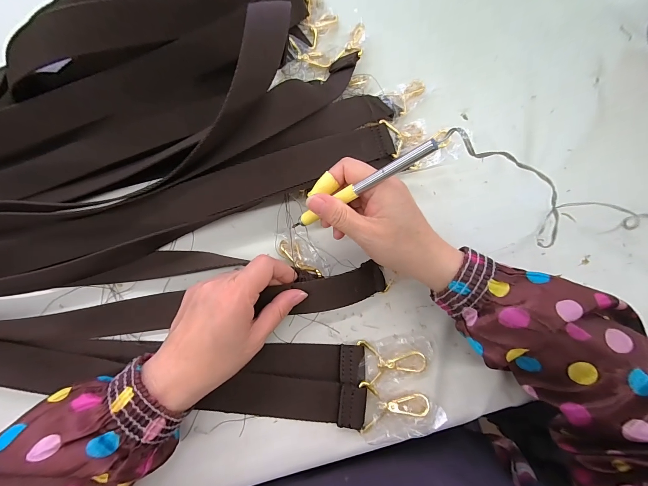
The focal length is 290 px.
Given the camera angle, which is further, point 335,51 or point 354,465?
point 335,51

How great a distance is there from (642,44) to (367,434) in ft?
2.032

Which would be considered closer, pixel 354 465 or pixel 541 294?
pixel 541 294

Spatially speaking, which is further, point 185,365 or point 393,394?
point 393,394

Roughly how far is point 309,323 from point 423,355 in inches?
4.23

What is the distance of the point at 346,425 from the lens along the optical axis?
0.801 ft

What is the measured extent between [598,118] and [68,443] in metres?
0.605

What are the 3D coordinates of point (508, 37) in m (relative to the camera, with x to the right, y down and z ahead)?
(0.290, -0.323, 0.455)

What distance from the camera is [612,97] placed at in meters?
0.380

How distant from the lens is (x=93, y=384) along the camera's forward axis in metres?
0.213

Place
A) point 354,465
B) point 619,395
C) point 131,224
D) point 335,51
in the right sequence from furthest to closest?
point 335,51 → point 131,224 → point 354,465 → point 619,395

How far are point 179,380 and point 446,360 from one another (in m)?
0.226

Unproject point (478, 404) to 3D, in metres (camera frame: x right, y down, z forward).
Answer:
(0.137, 0.144, 0.258)

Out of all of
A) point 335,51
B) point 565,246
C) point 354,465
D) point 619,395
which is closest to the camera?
point 619,395

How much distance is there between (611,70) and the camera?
389 millimetres

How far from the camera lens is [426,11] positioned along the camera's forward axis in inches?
19.98

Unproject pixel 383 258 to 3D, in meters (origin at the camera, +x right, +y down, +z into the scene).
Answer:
(0.047, 0.012, 0.230)

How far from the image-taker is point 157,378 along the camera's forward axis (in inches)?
7.92

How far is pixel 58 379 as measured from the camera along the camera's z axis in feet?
0.813

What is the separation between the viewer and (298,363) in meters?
0.267

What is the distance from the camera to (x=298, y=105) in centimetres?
27.6

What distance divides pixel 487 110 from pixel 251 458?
46.4 cm

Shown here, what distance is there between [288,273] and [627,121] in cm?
46.5
